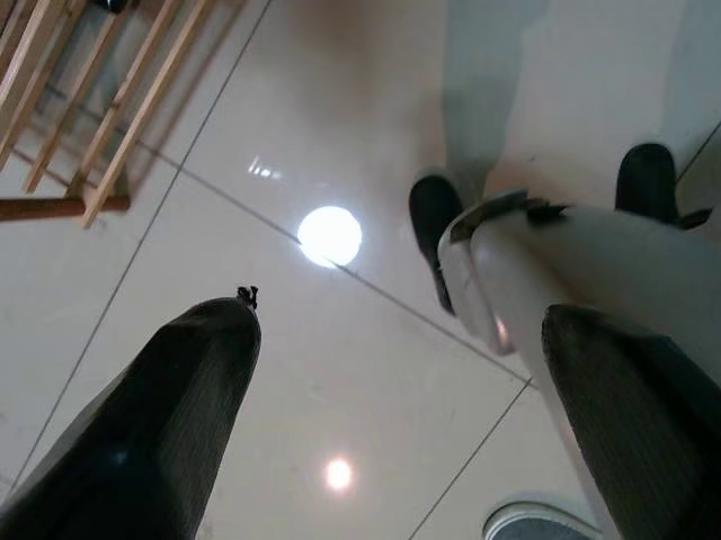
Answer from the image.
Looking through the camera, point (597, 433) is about 82 millimeters away.
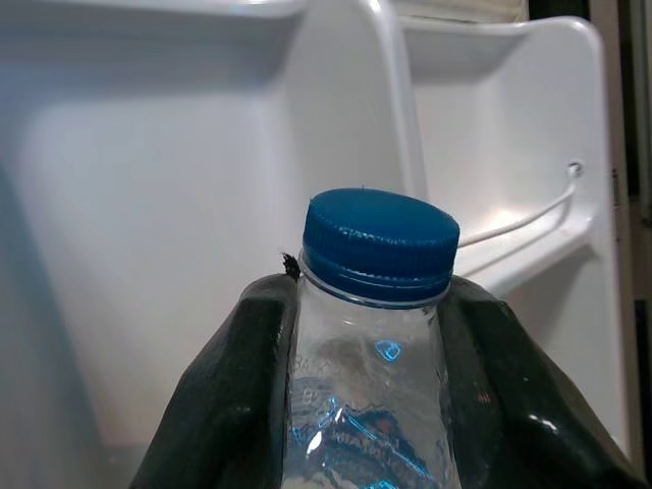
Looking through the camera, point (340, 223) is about 72 millimeters away.
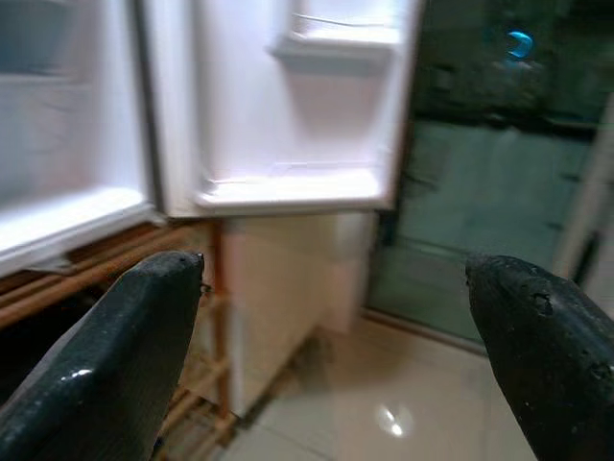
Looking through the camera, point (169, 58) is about 497 millimeters away.
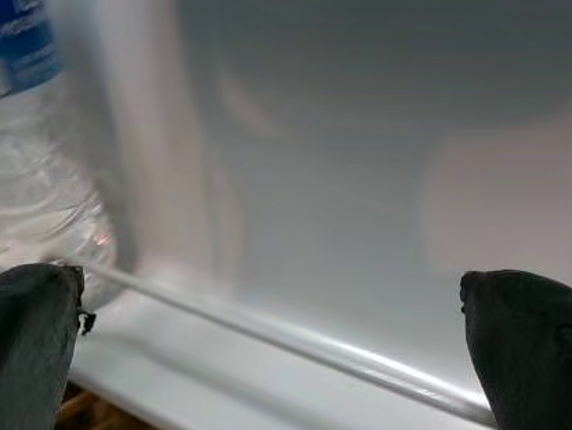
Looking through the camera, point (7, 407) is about 66 millimeters away.
